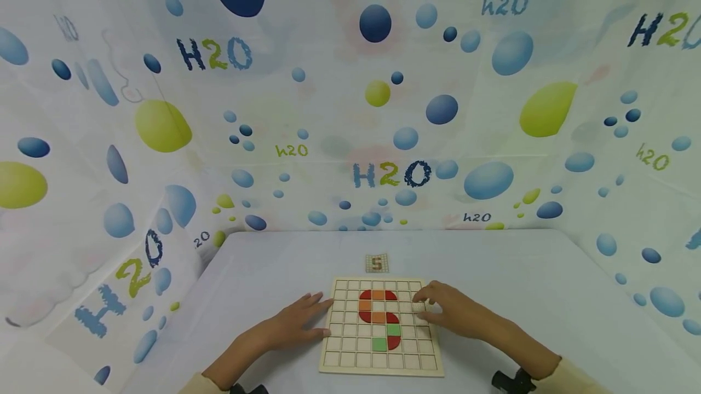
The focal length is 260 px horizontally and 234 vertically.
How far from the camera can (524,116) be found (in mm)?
584

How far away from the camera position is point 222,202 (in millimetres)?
756

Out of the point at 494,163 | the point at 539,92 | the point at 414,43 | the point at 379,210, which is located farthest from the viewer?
the point at 379,210

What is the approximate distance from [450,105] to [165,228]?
0.668 meters

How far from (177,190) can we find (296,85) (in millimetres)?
407

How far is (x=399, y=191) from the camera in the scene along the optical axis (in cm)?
70.8

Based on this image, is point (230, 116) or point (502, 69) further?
point (230, 116)

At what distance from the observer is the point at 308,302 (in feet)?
1.828

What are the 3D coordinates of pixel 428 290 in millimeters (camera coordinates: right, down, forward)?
(130, 194, 486)

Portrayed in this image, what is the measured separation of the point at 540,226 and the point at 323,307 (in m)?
0.692

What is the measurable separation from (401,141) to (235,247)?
1.847ft

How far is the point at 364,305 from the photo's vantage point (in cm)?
57.3

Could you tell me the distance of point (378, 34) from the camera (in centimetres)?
48.1

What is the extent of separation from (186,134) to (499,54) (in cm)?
70.4

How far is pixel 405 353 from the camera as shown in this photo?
48.5 cm

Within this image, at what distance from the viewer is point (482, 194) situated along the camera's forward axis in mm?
715

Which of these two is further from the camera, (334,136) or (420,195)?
(420,195)

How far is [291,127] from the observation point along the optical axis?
0.602 m

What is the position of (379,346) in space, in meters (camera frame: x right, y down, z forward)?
(0.041, 0.317, 0.497)

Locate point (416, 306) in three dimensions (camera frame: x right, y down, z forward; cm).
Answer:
(12.6, 26.5, 56.8)

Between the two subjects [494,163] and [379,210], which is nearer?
[494,163]

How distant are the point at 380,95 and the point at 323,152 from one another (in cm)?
20.0

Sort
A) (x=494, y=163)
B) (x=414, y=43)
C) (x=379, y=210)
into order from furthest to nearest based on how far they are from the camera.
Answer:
(x=379, y=210)
(x=494, y=163)
(x=414, y=43)
